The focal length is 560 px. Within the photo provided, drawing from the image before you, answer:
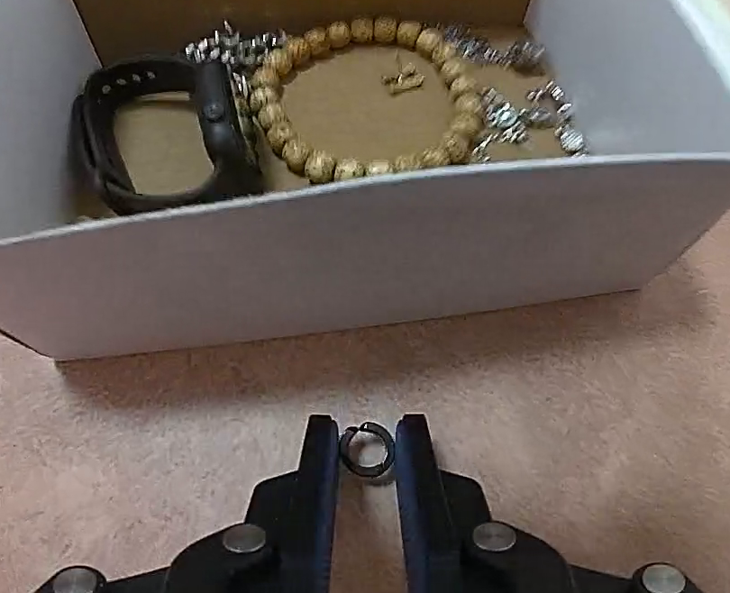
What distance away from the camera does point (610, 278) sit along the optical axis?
14.3 centimetres

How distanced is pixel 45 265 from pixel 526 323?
0.122 m

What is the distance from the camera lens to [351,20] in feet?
0.604

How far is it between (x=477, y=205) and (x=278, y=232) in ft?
0.113

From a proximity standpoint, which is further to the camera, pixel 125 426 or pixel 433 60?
pixel 433 60

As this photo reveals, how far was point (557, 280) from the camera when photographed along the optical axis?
137 millimetres

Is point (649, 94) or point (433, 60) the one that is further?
point (433, 60)

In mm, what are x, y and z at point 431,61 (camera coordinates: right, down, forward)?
(24, -84, 185)

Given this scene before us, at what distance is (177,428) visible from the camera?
0.138 meters

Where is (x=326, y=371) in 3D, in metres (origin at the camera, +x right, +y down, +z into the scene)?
(-0.010, 0.020, 0.145)

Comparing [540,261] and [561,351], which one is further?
[561,351]

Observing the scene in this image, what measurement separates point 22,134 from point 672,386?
198 mm

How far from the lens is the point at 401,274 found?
11.7 centimetres

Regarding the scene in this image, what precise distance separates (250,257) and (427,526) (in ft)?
0.183

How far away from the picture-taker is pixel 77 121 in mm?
154

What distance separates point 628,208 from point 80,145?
150 mm

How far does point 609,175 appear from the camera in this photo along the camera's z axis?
0.295ft

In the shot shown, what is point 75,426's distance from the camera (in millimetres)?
136

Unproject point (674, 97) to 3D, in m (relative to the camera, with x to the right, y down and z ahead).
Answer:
(0.080, -0.051, 0.120)

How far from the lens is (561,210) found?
0.100 metres

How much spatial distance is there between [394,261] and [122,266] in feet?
0.172
